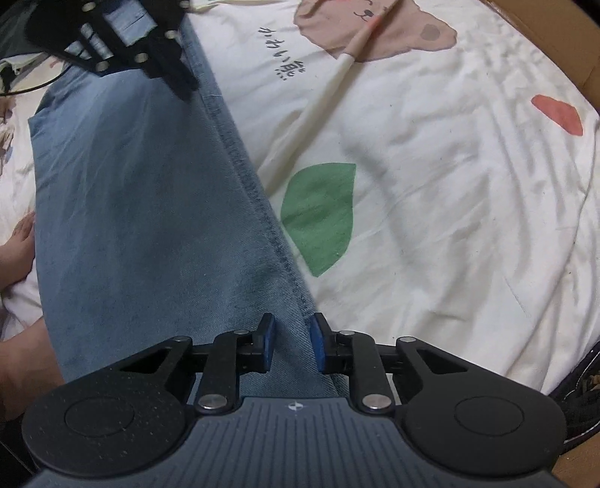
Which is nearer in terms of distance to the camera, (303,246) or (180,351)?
(180,351)

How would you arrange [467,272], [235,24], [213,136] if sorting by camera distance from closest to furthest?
[467,272] < [213,136] < [235,24]

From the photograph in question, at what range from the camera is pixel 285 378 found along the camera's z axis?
13.3cm

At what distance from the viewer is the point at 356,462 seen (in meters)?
0.036

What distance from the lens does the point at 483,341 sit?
13.7cm

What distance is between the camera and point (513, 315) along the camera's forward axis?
0.445 feet

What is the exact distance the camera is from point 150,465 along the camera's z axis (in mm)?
31

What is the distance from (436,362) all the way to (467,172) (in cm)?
14.8

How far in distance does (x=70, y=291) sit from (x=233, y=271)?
0.174m

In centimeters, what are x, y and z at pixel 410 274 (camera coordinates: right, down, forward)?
(6.6, 1.1, 15.7)

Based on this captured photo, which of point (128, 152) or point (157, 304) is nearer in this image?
point (157, 304)

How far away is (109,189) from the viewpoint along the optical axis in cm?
20.0

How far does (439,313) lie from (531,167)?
13.9 centimetres

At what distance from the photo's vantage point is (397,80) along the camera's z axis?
0.179m

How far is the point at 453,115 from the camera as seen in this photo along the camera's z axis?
0.550ft

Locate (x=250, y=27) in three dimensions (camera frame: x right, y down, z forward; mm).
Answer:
(-51, -240, 216)

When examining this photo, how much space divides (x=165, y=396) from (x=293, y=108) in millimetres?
199

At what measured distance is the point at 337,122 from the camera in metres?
0.181

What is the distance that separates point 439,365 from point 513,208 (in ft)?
0.492

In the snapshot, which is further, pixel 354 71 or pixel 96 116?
pixel 96 116

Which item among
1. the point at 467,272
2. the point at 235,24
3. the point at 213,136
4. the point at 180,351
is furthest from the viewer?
the point at 235,24

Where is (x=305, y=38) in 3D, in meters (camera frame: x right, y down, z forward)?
(0.005, -0.203, 0.202)

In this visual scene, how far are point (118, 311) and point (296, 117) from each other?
7.56 inches
